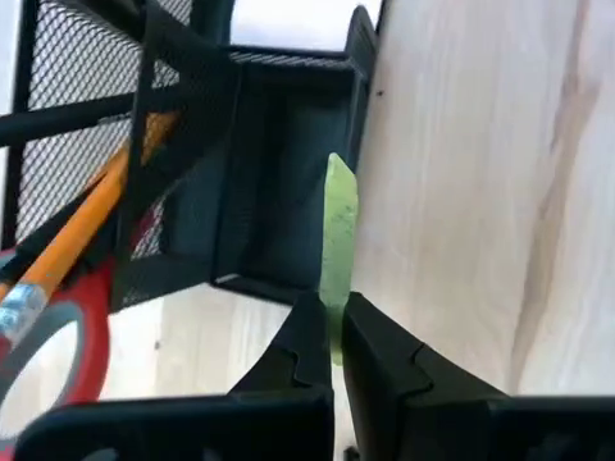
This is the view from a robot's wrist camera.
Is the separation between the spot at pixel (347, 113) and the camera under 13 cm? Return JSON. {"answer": false}
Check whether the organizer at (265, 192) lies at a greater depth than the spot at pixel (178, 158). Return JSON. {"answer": true}
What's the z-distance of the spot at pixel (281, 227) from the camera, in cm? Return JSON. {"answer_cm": 21.7}
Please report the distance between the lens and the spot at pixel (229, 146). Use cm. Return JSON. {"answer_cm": 21.9}
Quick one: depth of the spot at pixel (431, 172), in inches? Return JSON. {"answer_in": 7.7}
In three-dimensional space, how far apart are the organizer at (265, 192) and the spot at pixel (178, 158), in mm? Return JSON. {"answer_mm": 50}
